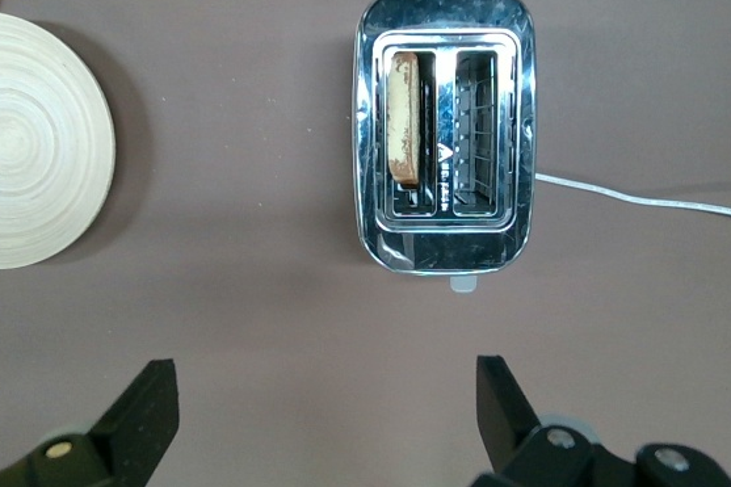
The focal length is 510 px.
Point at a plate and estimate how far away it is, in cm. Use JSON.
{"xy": [26, 150], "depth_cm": 61.3}
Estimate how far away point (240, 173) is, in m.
0.62
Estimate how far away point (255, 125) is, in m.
0.61
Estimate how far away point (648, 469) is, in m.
0.09
